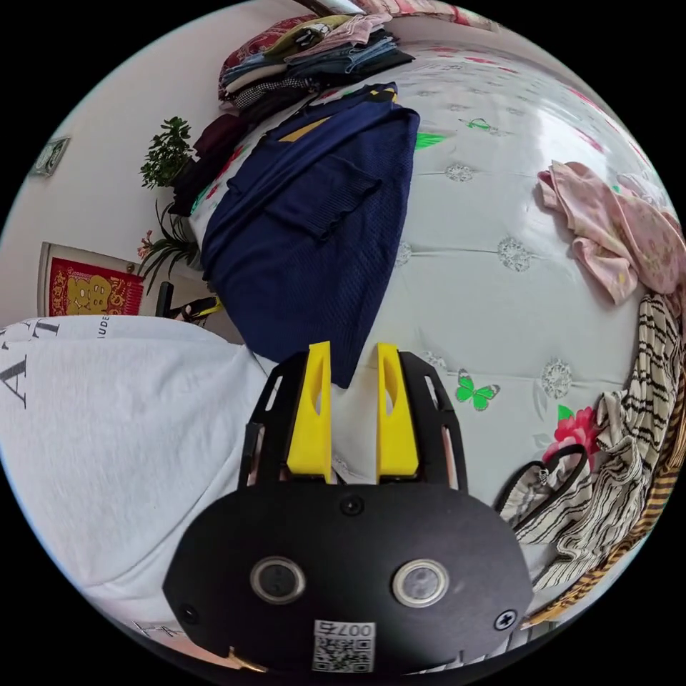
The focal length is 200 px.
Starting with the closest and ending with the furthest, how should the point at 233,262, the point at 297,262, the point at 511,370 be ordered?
the point at 511,370 < the point at 297,262 < the point at 233,262

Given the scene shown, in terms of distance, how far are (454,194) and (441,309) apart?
0.17 m

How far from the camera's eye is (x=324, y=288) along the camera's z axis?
0.27 meters

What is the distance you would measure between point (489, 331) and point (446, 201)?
185mm

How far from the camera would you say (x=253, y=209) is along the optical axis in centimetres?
38.6

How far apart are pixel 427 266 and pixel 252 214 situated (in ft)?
1.43

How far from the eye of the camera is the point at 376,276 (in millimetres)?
237

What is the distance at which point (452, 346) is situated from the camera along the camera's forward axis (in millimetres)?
201

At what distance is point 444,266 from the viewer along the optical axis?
0.687ft

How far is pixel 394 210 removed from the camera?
22.5 centimetres

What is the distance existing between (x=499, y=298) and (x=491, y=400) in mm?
112

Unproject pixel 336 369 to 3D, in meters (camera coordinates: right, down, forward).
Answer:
(-0.010, 0.022, 0.255)

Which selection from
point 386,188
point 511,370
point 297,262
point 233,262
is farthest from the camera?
point 233,262

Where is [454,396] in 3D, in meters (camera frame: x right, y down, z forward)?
(0.119, 0.049, 0.195)

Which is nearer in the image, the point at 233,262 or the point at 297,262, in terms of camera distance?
the point at 297,262

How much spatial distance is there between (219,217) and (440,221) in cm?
66.5

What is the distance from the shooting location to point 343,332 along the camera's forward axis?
0.830 ft

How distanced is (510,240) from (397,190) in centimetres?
16.5

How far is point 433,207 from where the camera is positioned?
0.712ft

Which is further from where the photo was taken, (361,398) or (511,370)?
(361,398)

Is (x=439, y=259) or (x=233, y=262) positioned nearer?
(x=439, y=259)

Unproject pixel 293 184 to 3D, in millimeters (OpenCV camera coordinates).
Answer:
(-114, -369, 347)

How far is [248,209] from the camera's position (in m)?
0.40
